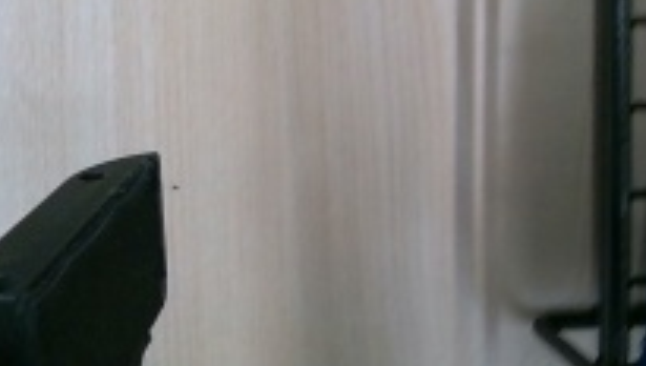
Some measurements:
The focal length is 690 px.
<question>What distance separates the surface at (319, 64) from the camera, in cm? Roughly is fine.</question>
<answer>16</answer>
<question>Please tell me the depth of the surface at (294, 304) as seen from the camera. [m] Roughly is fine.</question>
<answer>0.17</answer>
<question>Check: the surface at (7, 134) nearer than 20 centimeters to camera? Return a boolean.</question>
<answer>true</answer>
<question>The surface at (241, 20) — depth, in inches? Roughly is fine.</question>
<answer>6</answer>
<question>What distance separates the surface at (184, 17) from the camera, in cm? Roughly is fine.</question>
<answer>16</answer>
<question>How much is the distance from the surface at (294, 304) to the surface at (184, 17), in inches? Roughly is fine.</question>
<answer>3</answer>
